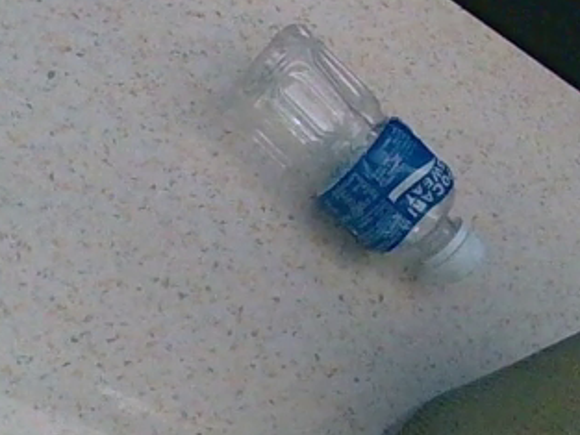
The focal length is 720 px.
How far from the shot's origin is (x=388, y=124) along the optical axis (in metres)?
0.378

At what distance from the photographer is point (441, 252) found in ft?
1.279

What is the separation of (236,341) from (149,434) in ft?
0.205

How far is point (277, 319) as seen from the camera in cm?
36.8

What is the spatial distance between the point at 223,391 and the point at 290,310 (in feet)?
0.191

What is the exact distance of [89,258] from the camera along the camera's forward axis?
335mm

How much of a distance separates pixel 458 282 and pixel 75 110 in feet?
0.792

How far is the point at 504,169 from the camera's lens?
501 millimetres

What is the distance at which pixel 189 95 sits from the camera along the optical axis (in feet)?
1.313

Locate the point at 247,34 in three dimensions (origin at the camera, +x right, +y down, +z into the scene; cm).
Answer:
(-2.6, -11.0, 43.7)

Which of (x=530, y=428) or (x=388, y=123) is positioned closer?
(x=530, y=428)

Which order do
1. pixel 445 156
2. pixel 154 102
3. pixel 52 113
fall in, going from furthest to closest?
1. pixel 445 156
2. pixel 154 102
3. pixel 52 113

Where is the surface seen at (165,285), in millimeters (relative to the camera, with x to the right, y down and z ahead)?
(-60, 33, 347)

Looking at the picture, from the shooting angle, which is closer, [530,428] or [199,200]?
[530,428]

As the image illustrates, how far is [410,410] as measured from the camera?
385 mm

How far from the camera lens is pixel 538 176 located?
516 mm

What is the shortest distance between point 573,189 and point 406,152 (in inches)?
8.50

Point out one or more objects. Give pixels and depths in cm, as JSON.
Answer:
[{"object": "blue-label bottle", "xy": [351, 160], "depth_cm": 36.8}]
